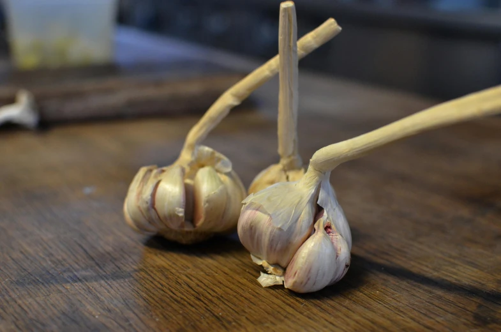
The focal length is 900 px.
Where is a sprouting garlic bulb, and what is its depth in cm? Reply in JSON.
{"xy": [297, 234], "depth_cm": 39.1}
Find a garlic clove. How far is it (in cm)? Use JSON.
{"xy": [318, 259], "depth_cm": 38.5}
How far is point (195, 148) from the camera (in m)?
0.442
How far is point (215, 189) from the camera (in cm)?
42.4
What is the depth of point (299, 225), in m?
0.392
